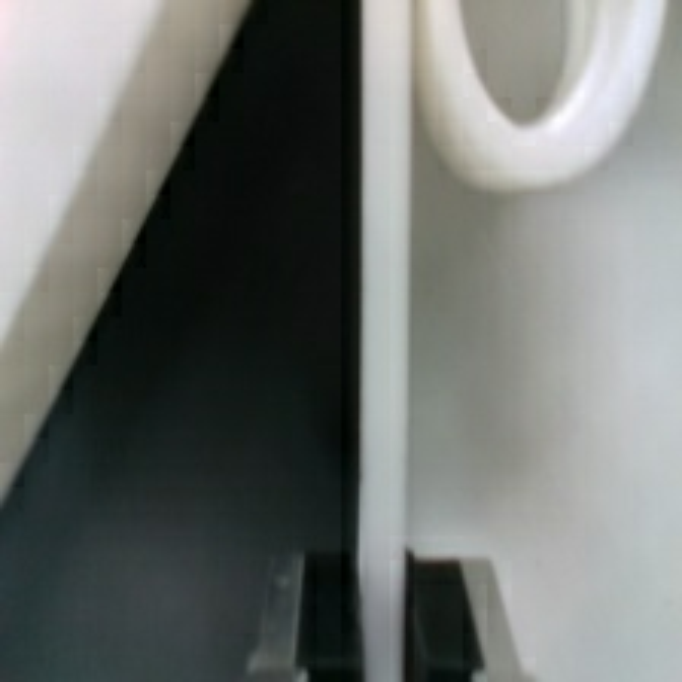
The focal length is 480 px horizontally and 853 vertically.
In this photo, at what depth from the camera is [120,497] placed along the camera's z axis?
120 mm

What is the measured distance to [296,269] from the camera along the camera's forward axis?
116mm

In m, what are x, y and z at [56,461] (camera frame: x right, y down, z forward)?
(-0.071, 0.017, 0.119)

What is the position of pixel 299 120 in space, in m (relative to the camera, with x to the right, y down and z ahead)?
(-0.011, -0.029, 0.114)

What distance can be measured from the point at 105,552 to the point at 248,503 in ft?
0.120

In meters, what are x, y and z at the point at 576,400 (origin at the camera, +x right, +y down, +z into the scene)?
(0.058, 0.009, 0.121)

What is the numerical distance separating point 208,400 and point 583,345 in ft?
0.305

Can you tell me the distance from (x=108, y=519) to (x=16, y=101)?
6.7 centimetres

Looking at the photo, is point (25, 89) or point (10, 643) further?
point (10, 643)

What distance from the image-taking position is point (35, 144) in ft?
0.242

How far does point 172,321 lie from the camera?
0.383 ft

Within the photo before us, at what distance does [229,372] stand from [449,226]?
5.8 cm

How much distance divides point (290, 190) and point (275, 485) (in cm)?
4.1

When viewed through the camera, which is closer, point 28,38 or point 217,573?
point 28,38

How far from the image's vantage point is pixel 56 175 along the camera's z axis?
2.94 inches

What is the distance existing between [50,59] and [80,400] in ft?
0.192

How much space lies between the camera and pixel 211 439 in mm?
119

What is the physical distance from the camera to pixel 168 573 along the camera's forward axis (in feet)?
0.400

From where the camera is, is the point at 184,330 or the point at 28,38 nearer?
the point at 28,38

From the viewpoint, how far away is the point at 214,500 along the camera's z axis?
12.1 cm

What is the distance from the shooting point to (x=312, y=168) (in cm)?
11.5
